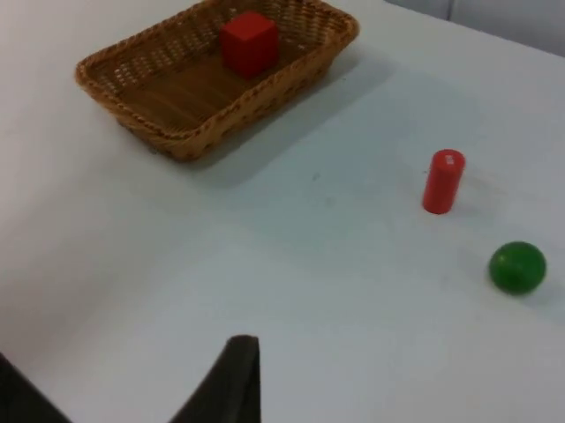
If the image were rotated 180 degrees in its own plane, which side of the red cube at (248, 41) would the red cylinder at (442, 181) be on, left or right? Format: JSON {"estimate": "left"}
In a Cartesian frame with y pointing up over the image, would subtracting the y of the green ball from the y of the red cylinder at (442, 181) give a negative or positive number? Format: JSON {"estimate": "positive"}
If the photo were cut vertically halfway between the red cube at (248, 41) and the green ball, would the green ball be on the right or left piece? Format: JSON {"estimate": "right"}
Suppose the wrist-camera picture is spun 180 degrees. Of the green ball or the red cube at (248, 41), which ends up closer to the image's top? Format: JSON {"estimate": "the green ball"}
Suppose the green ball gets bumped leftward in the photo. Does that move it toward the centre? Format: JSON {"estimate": "yes"}
